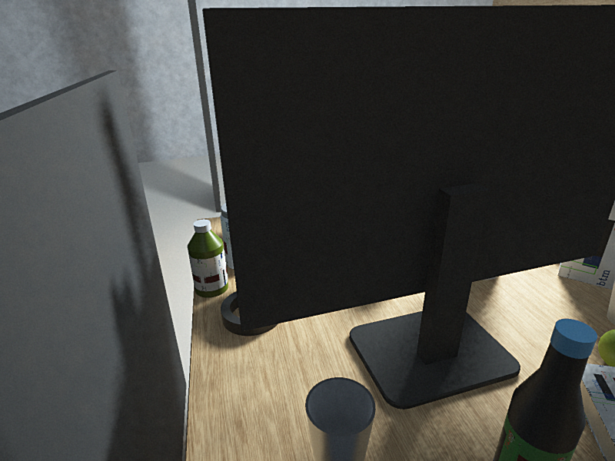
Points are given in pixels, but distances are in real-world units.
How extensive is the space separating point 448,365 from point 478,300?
0.203m

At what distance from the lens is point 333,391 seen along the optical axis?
44.6cm

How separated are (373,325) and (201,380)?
0.945 feet

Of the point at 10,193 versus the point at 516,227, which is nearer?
the point at 10,193

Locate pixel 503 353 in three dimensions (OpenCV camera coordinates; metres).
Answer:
(0.299, 0.189, 0.609)

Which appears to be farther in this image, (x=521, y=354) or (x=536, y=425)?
(x=521, y=354)

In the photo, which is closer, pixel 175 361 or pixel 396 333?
pixel 396 333

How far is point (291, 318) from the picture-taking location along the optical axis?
0.513 m

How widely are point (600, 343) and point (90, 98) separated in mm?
903

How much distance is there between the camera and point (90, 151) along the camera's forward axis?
25.56 inches

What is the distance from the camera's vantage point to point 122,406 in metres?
0.658

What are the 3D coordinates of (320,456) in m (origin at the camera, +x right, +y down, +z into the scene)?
(0.013, 0.235, 0.413)

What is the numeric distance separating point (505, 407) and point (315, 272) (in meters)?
0.319

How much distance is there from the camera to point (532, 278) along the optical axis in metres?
0.806

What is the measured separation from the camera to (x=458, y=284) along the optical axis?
0.539 meters

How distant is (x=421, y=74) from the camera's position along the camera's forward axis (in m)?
0.423

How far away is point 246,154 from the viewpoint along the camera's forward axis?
404mm
